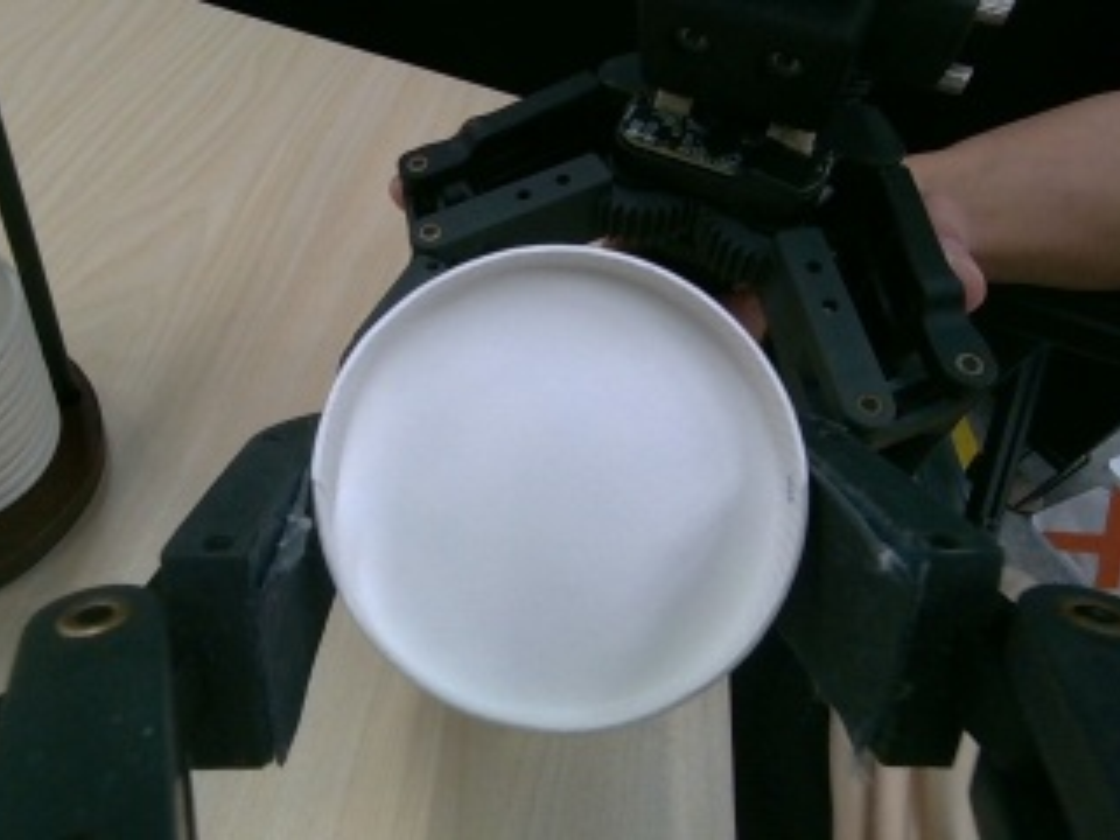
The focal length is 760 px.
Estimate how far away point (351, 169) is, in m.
0.380
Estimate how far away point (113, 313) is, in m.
0.285
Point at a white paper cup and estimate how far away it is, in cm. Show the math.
Location: (561, 463)
Edges: (451, 270), (668, 705)
Apparent span = sqrt((668 - 451)**2 + (705 - 270)**2) = 486 px
Physical span ~ 5.1 cm
Distance = focal length * physical span / apparent span = 760 * 5.1 / 486 = 8.0 cm
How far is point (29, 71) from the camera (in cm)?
37.3
